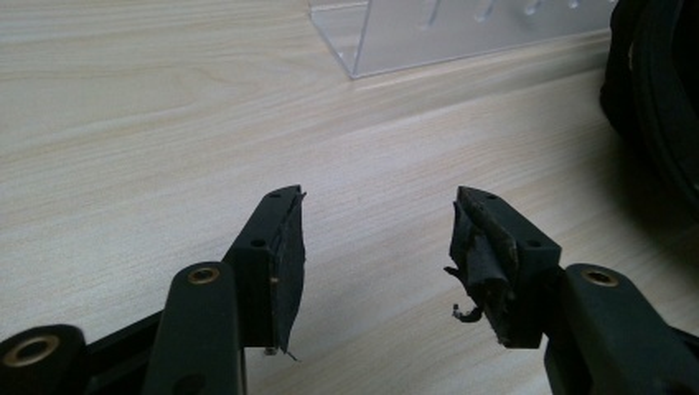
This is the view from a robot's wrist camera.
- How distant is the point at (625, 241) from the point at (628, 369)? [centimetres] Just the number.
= 15.7
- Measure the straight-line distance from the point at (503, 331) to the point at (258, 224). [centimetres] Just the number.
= 5.9
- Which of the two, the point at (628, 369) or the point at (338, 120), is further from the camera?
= point at (338, 120)
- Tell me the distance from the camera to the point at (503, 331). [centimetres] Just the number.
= 7.7
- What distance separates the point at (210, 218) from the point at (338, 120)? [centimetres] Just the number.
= 7.8
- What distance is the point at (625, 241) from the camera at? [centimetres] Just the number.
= 17.1
